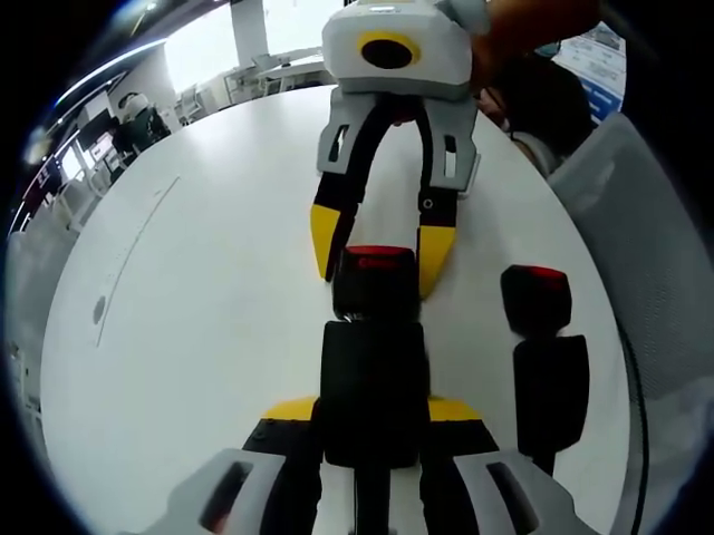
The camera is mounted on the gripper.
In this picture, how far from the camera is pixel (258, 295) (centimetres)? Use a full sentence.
Pixel (258, 295) sits 15.6 cm from the camera.

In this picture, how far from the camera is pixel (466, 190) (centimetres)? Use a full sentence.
Pixel (466, 190) sits 12.4 cm from the camera.

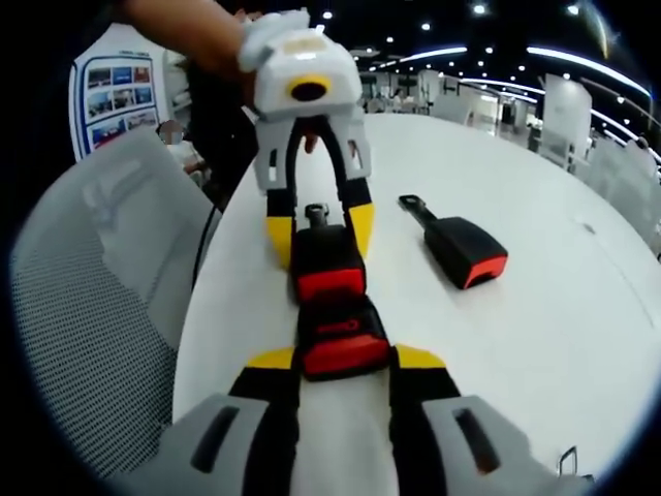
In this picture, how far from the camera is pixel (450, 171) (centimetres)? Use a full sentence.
Pixel (450, 171) sits 35.3 cm from the camera.

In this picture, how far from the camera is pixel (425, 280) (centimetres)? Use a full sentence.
Pixel (425, 280) sits 16.5 cm from the camera.

